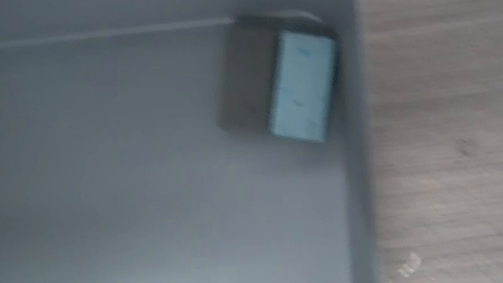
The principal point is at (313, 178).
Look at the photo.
Operator: Give the 3D coordinates of the blue eraser relative to the camera origin, in m, with the axis convention x forward, y right, z down.
Robot: 0.179, -0.001, -0.040
